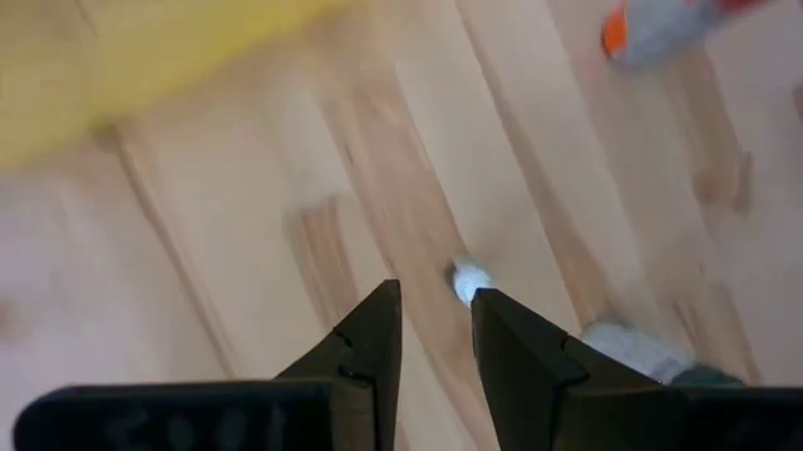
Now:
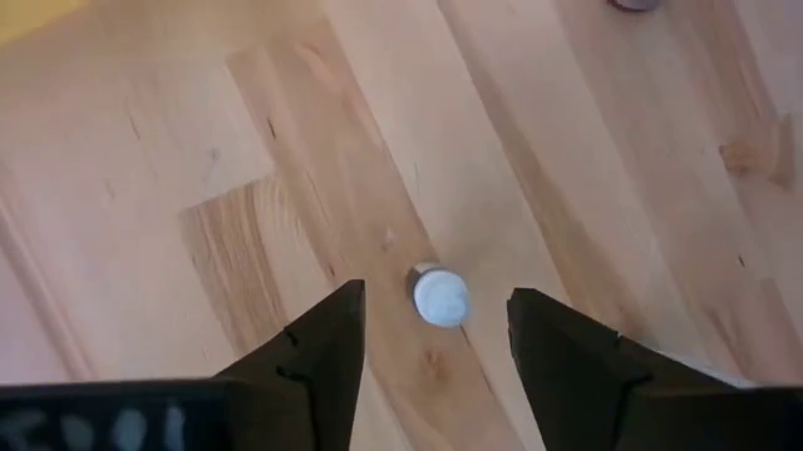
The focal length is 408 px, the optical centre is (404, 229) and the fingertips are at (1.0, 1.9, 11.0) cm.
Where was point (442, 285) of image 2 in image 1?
[475, 279]
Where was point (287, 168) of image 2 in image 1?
[359, 185]
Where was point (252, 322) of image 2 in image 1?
[333, 301]
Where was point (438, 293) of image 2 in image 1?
[473, 285]
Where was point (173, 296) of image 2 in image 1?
[278, 279]
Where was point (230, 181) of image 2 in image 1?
[318, 192]
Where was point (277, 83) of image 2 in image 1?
[354, 120]
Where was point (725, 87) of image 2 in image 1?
[701, 130]
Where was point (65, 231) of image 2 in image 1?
[206, 232]
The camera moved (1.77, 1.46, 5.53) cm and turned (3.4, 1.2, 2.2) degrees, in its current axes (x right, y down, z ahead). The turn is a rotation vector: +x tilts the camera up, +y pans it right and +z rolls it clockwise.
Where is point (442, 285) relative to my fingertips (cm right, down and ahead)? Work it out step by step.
Same point in image 1: (475, 279)
Lens distortion: small
With the camera's turn undone = (475, 279) rotated by (-3.4, -1.2, -2.2) degrees = (469, 301)
Shift in x = 469 - 442 = 27 px
Pixels from centre = 469 - 404 = 65 px
Depth = (focal length * move right - pixels from centre * move ahead) / shift = (408 * 1.77 - 65 * 5.53) / 27 = (722.16 - 359.45) / 27 = 362.71 / 27 = 13.4 cm
Right of the camera = (x - centre x) * depth / focal length = (442 - 404) * 13.4 / 408 = 1.2 cm
Down from the camera = (y - centre y) * depth / focal length = (285 - 229) * 13.4 / 408 = 1.8 cm
From the fingertips = (right, down, depth) - fingertips = (1.2, 1.8, 13.4) - (1.0, 1.9, 11.0) = (0.2, -0.1, 2.4) cm
Between the fingers? no
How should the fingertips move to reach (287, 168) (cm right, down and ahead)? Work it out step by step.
Same point in image 1: (359, 185)
Lens distortion: small
With the camera's turn undone = (359, 185) rotated by (-3.4, -1.2, -2.2) degrees = (349, 211)
Shift in x = 349 - 287 = 62 px
Pixels from centre = 349 - 404 = -55 px
Depth = (focal length * move right - pixels from centre * move ahead) / shift = (408 * 1.77 - (-55) * 5.53) / 62 = (722.16 - (-304.15)) / 62 = 1026.31 / 62 = 16.6 cm
Right of the camera = (x - centre x) * depth / focal length = (287 - 404) * 16.6 / 408 = -4.8 cm
Down from the camera = (y - centre y) * depth / focal length = (168 - 229) * 16.6 / 408 = -2.5 cm
From the fingertips = (right, down, depth) - fingertips = (-4.8, -2.5, 16.6) - (1.0, 1.9, 11.0) = (-5.8, -4.4, 5.6) cm
Between the fingers? no
